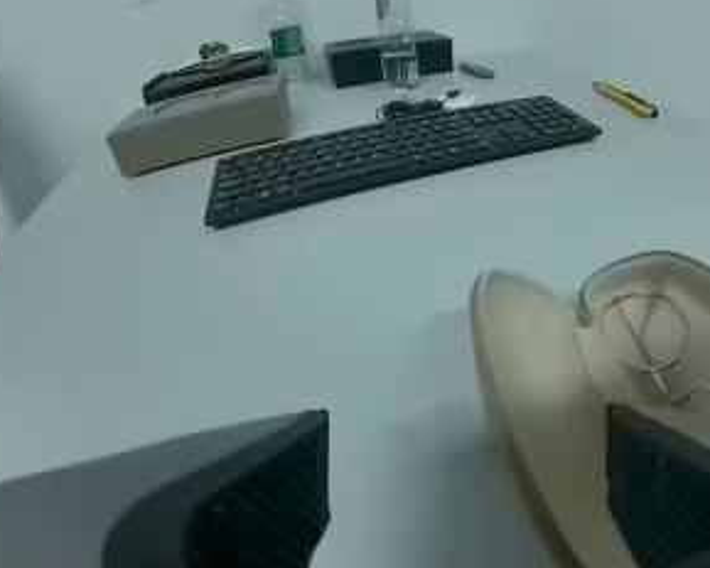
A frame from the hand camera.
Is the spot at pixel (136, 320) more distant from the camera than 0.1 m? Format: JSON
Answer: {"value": true}
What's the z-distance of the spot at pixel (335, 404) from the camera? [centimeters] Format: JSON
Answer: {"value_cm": 20.5}
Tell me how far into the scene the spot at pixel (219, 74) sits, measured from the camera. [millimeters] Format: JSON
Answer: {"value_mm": 644}
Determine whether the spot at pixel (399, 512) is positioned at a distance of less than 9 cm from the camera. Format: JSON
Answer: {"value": false}
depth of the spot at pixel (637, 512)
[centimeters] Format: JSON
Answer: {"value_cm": 6.1}
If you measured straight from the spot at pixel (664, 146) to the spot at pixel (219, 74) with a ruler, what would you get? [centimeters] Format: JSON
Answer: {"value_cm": 74.5}
